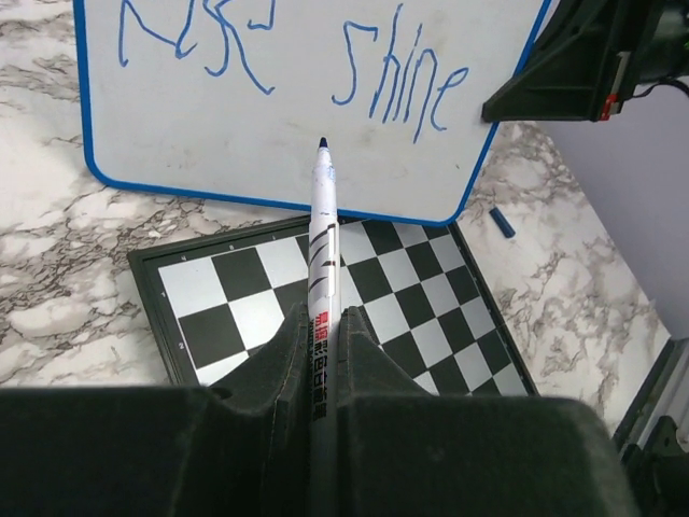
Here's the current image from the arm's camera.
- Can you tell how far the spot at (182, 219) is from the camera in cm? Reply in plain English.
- Estimated at 31.9 centimeters.
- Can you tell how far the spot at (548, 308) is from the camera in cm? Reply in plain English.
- Estimated at 52.0 centimeters.
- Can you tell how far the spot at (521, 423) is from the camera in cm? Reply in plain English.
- Estimated at 3.3 centimeters.
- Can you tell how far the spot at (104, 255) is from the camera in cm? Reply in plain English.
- Estimated at 28.2 centimeters.
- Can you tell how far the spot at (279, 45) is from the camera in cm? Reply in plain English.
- Estimated at 27.9 centimeters.
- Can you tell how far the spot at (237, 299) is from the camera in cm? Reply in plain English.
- Estimated at 29.7 centimeters.
